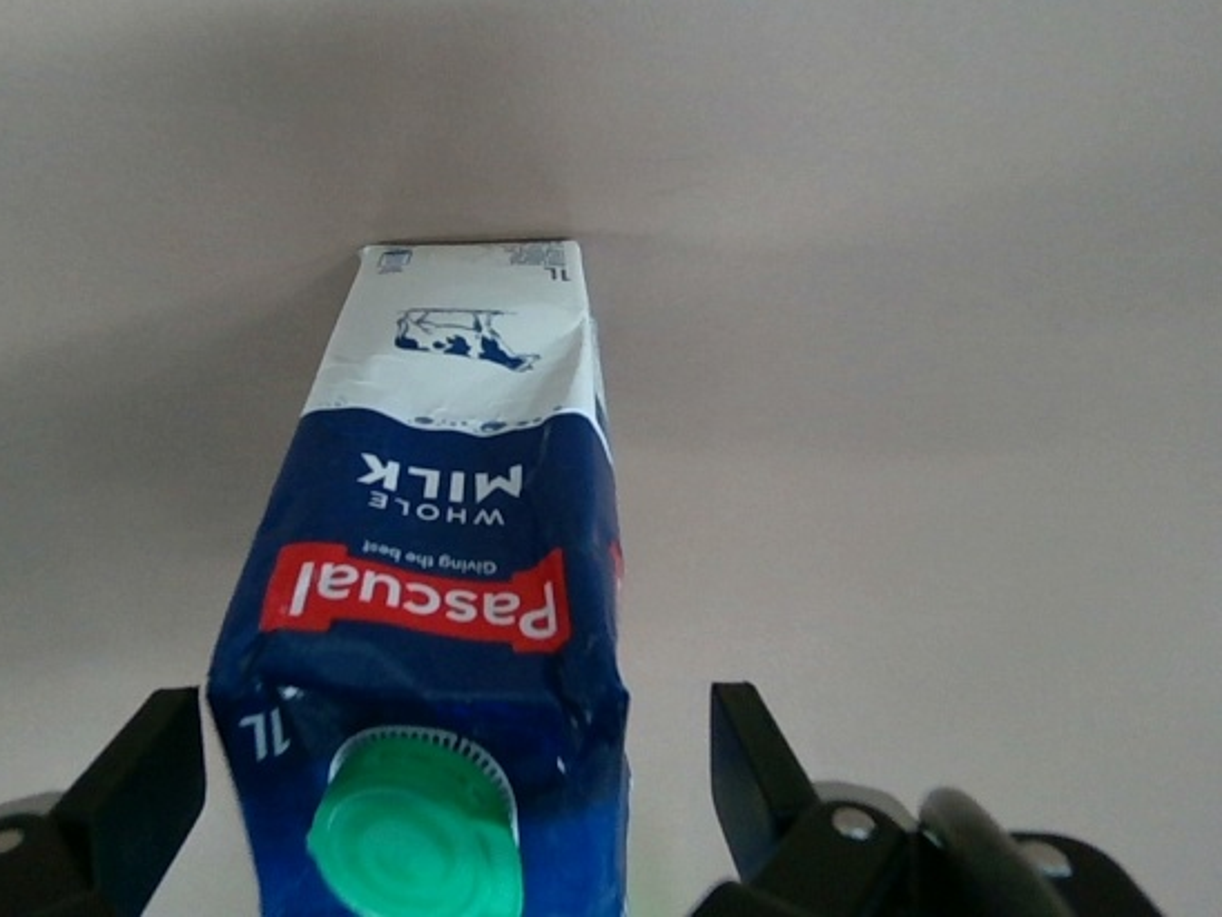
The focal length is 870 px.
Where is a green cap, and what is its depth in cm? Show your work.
Position in the image: (415, 822)
Endpoints: (313, 821), (516, 821)
Span in the image = 516 − 313 = 203 px
Real span ≈ 3.1 cm
Depth = focal length × real span / span in the image = 870 × 3.1 / 203 = 13.3 cm
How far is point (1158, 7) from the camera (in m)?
0.263
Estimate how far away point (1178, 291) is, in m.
0.307
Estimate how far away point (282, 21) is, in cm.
26.3
